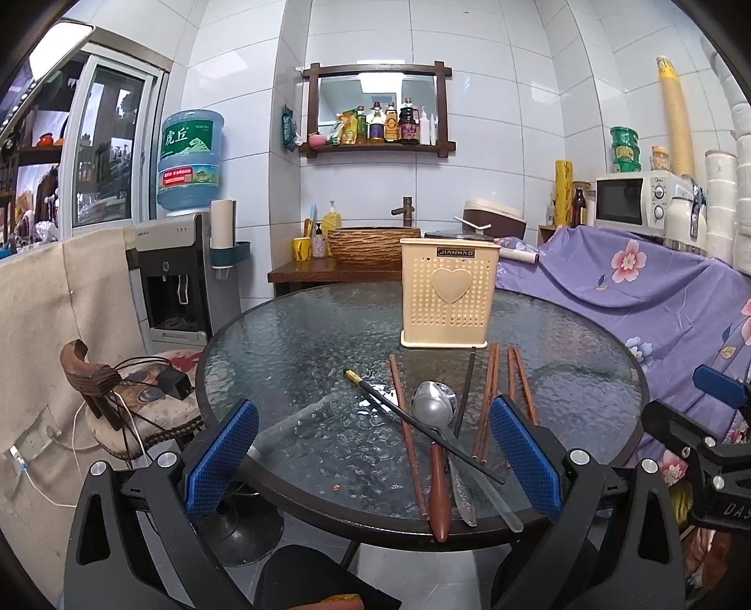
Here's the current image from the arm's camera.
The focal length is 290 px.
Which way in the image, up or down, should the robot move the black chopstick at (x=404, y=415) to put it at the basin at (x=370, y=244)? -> up
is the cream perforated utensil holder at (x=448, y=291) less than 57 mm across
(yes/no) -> no
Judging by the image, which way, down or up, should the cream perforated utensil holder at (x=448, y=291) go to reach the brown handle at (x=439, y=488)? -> down
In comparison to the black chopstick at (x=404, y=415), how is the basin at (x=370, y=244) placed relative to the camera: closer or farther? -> farther
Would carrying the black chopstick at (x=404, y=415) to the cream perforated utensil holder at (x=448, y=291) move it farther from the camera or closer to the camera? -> farther
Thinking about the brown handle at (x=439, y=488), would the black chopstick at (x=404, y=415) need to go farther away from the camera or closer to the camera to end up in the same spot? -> closer
